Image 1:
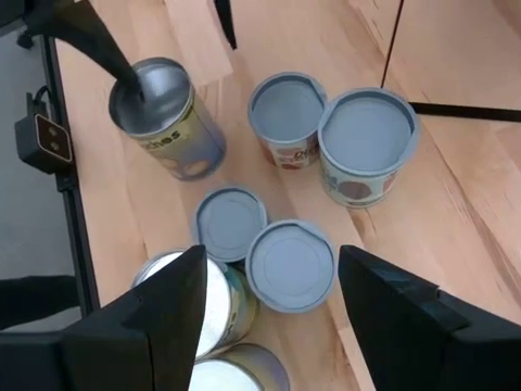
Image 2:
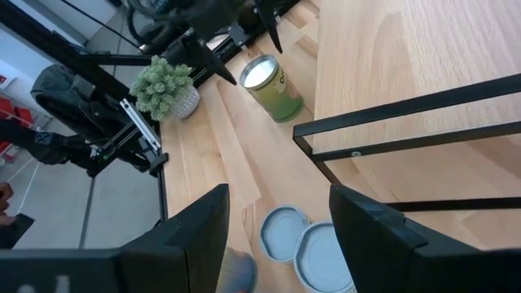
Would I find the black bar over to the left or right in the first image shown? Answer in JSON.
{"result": "left"}
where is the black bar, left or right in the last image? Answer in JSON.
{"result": "right"}
